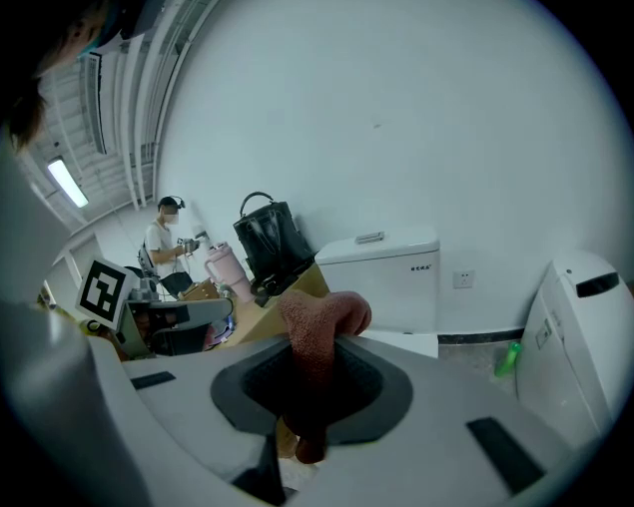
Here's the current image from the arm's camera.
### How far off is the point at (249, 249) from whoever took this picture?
roughly 562 mm

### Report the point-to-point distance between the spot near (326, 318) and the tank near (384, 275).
roughly 342 mm

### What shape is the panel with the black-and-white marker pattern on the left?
Square

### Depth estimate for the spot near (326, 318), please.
roughly 94 mm

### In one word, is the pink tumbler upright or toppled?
Upright

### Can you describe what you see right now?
A fisheye view shows a reddish-brown fuzzy item held in front of a white toilet, with a black bag and a pink tumbler beside it and a person in a white shirt in the background.

